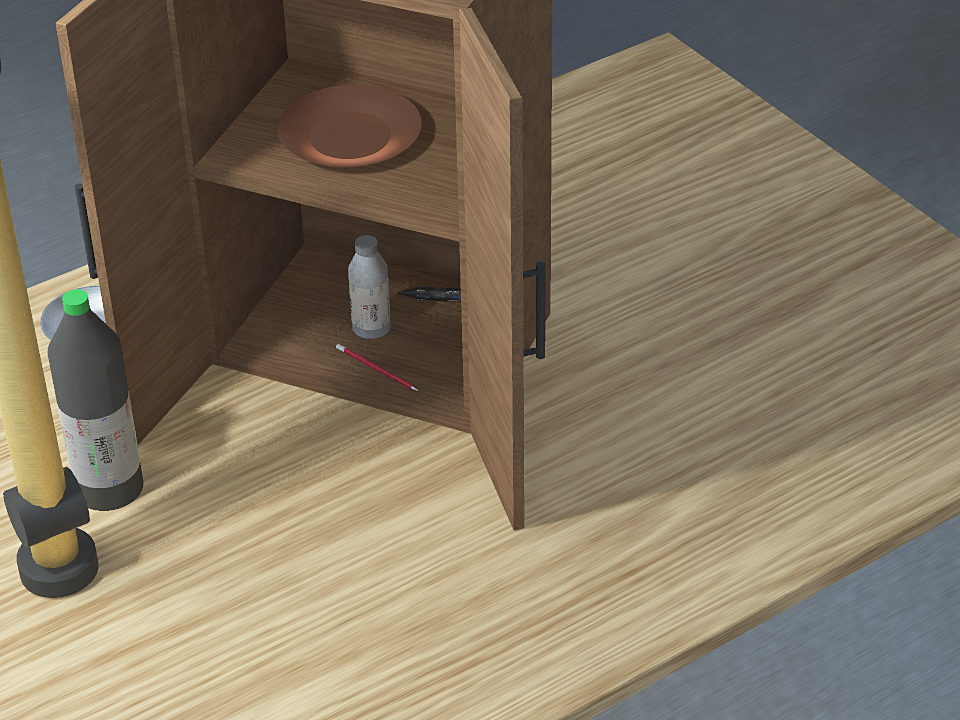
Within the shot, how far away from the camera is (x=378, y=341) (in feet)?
9.720

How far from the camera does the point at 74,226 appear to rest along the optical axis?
14.661 feet

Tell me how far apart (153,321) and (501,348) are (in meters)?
0.490

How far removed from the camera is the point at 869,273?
3083 mm

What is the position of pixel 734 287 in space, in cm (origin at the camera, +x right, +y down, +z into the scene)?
(35.7, -10.2, 306.4)

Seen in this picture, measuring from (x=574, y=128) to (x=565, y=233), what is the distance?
266 mm

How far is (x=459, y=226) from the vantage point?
2626 millimetres

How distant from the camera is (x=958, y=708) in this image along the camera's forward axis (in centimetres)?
347.0

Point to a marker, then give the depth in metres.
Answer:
(433, 293), 3.014 metres

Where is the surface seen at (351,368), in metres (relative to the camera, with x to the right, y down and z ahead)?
(-0.172, 0.011, 2.921)

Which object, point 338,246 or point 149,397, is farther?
point 338,246

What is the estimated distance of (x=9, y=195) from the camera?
4553mm

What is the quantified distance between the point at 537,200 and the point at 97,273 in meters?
0.582

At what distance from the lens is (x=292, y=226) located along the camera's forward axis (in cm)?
307.5

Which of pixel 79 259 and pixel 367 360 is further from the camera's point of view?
pixel 79 259

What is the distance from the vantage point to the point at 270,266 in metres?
3.037

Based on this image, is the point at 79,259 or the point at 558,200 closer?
the point at 558,200

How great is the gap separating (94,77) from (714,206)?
1066 mm
